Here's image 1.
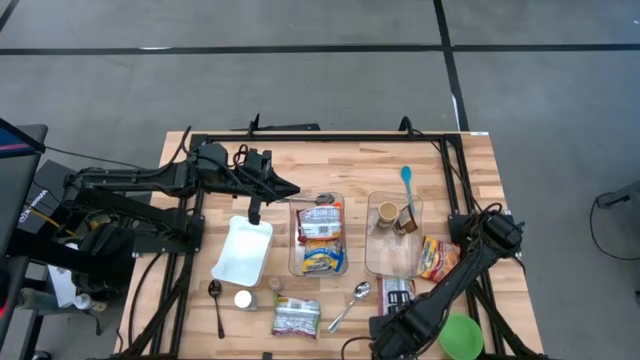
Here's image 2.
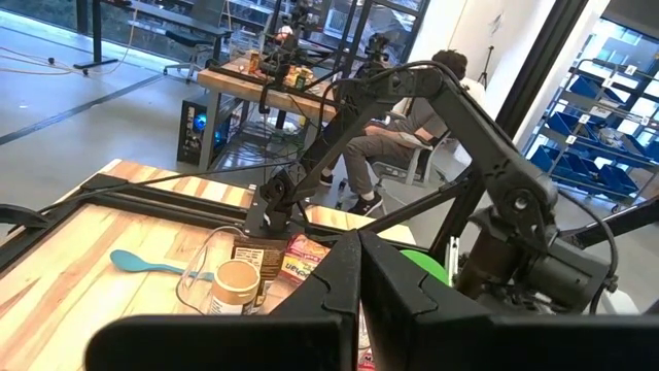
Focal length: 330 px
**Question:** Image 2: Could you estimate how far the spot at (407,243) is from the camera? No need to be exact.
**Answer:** approx. 0.8 m

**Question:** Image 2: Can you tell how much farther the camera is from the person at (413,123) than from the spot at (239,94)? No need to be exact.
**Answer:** approx. 0.4 m

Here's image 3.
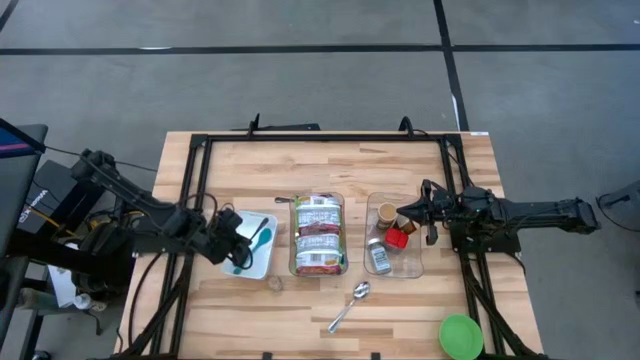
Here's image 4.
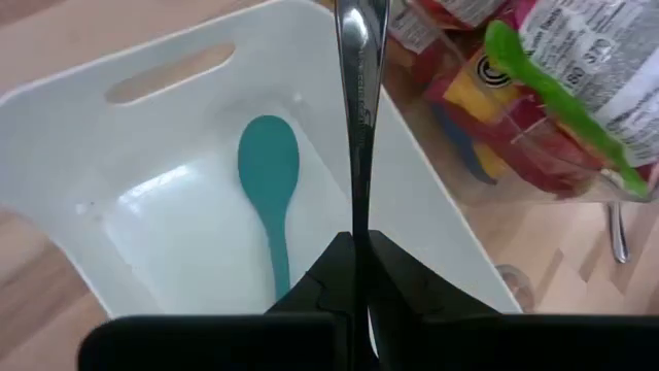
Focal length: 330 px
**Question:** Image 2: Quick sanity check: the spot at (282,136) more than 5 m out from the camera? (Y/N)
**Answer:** N

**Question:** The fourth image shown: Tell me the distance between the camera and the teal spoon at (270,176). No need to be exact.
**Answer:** approx. 0.2 m

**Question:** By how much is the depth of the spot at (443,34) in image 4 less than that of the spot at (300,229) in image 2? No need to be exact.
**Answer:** 0.5 m

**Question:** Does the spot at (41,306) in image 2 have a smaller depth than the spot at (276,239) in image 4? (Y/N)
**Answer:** N

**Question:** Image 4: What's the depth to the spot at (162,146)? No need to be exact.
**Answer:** approx. 0.2 m

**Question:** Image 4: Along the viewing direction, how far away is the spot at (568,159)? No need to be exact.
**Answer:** approx. 0.2 m

